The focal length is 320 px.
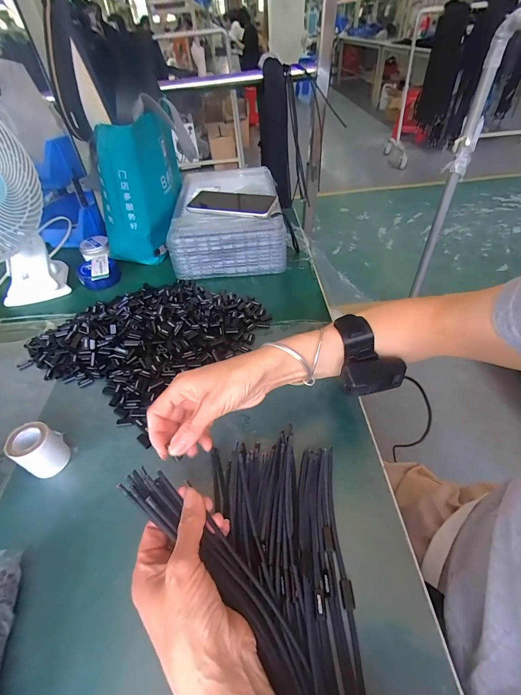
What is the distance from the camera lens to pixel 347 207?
2.650 m

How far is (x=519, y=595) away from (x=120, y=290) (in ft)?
2.258

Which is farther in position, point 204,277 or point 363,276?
point 363,276

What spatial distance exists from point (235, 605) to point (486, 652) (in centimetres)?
18.9

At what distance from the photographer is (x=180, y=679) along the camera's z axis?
18.4 cm

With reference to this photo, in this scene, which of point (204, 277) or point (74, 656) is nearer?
point (74, 656)

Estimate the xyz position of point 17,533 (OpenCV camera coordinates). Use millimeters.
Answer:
(-237, 181, 308)

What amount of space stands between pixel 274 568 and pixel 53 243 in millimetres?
770

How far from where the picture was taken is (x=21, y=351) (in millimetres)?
498

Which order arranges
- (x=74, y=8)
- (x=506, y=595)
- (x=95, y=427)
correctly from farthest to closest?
(x=74, y=8) > (x=95, y=427) > (x=506, y=595)

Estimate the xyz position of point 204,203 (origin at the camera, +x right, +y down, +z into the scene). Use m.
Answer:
(-0.124, -0.317, 0.695)

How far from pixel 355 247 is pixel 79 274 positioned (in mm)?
1989

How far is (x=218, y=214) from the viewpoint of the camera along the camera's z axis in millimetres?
583

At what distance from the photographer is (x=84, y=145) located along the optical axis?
0.592 meters

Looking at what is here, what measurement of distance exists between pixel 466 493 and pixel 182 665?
0.385 metres

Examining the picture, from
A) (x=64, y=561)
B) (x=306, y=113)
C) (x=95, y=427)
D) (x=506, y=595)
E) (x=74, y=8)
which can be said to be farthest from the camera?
(x=306, y=113)

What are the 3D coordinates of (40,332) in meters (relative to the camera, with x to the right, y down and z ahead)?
(-0.370, -0.026, 0.532)

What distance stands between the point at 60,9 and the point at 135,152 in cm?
17.2

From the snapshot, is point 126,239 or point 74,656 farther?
point 126,239

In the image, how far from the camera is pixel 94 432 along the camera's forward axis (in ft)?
1.279

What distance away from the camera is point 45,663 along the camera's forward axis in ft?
0.817

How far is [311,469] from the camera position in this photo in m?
0.335

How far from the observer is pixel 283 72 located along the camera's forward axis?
0.913 meters
